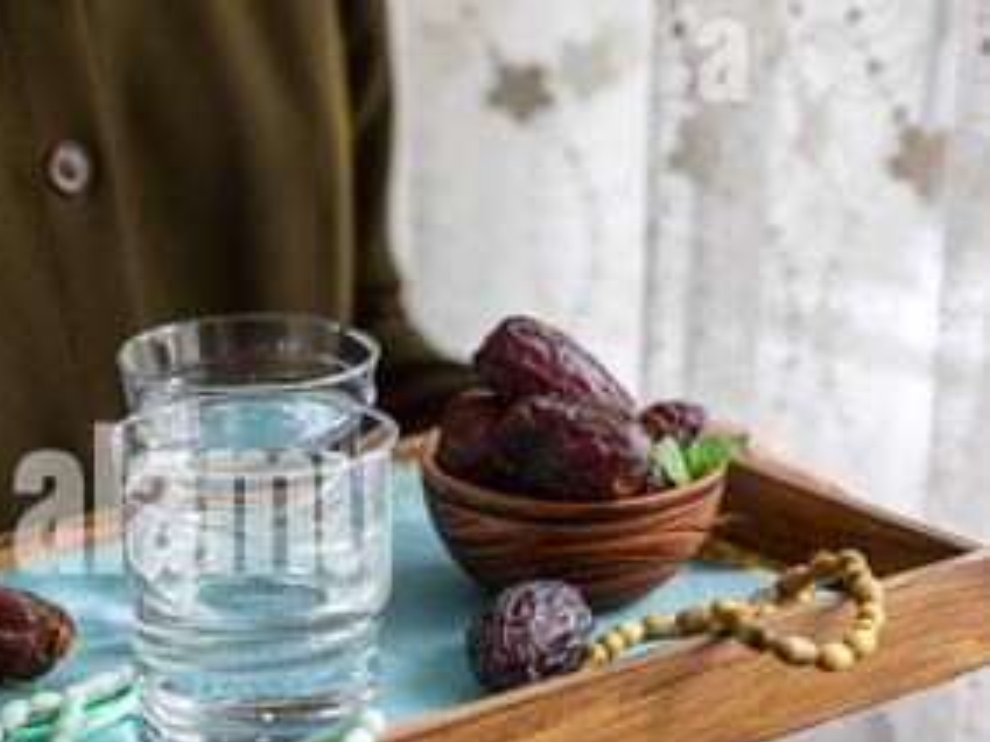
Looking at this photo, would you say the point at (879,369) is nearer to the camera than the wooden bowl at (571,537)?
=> no
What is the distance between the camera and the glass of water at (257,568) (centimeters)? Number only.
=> 89.1
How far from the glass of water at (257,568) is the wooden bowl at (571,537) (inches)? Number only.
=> 3.5
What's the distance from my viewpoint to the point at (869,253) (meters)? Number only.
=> 1.071
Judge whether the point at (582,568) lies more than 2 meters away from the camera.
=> no
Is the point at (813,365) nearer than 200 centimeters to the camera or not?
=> yes
